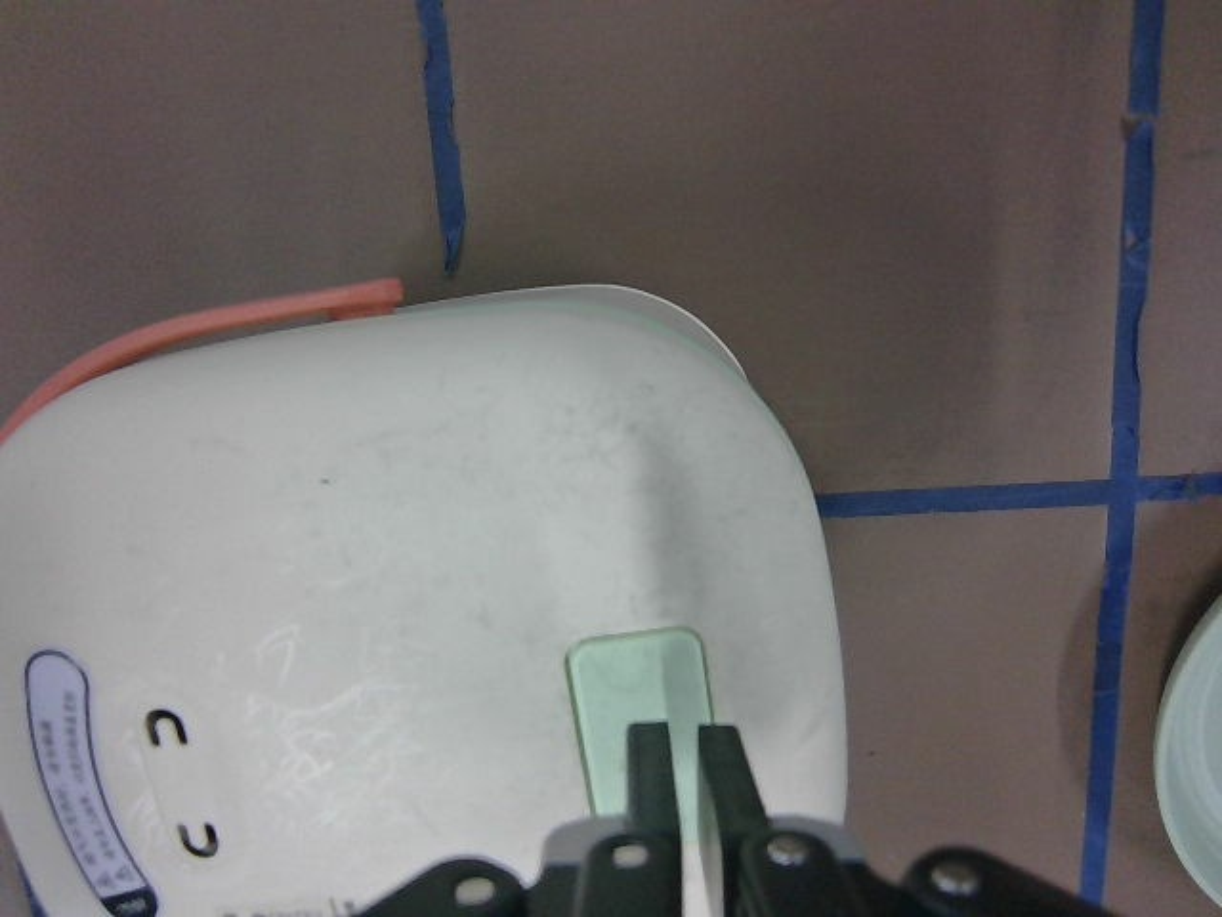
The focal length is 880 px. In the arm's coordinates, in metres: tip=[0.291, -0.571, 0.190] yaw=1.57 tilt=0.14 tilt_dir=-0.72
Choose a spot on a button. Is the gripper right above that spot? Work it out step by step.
Button: pixel (640, 688)
Where the gripper would land: (690, 512)
Offset right in the image ≈ -0.008 m
Offset up in the image ≈ 0.015 m (as if seen from straight overhead; perspective puts the point's pixel below the landing spot)
Image right, in the arm's axes = (cos(yaw), sin(yaw)) = (cos(1.57), sin(1.57)) = (0.001, 1.000)
Image up, in the arm's axes = (-sin(yaw), cos(yaw)) = (-1.000, 0.001)
Move = offset right · image right + offset up · image up = -0.008 · (0.001, 1.000) + 0.015 · (-1.000, 0.001) = (-0.015, -0.008) m
Goal = tip + move = (0.291, -0.571) + (-0.015, -0.008) = (0.276, -0.579) m
Length of the move = √((-0.015)² + (-0.008)²) = 0.017 m
Lined up (within 0.02 m)? 0.017 < 0.02, so yes
